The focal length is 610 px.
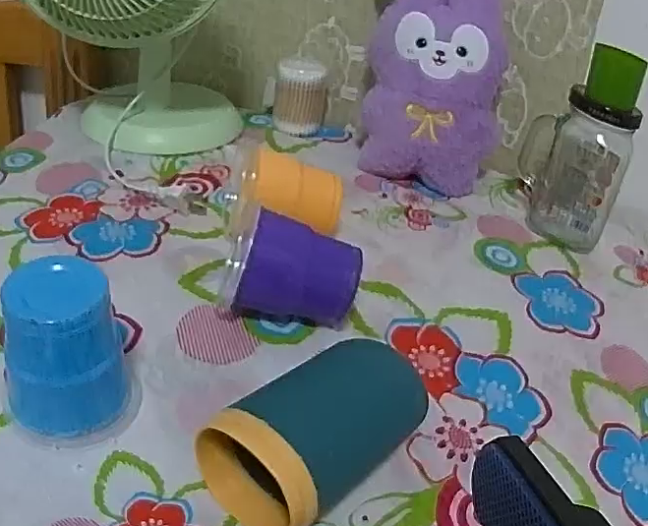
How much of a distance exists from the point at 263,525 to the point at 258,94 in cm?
53.7

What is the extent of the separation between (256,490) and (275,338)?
0.386ft

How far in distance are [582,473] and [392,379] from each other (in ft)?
0.476

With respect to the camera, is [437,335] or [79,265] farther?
[437,335]

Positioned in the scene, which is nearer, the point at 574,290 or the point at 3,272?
the point at 3,272

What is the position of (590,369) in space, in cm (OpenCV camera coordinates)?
(19.6, 7.5, 40.6)

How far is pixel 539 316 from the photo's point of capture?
44.9 centimetres

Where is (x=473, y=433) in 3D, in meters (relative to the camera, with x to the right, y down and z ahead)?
(0.090, 0.098, 0.339)

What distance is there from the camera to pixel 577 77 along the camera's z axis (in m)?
0.600

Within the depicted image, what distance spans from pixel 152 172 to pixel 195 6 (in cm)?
15.7

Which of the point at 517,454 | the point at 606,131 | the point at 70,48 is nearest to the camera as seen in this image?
the point at 517,454

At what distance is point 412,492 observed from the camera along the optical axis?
29.9 centimetres

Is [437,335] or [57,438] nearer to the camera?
[57,438]

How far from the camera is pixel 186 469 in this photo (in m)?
0.285

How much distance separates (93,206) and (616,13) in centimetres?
55.9

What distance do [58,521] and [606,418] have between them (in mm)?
335

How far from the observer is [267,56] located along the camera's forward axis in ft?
2.183

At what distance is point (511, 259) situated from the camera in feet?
1.675

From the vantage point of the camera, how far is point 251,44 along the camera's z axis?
66.0cm

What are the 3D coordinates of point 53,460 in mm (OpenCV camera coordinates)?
(-133, 101, 271)

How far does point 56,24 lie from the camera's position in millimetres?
486

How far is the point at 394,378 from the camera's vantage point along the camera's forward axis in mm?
292

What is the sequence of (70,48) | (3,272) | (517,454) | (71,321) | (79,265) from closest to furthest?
(517,454) → (71,321) → (79,265) → (3,272) → (70,48)
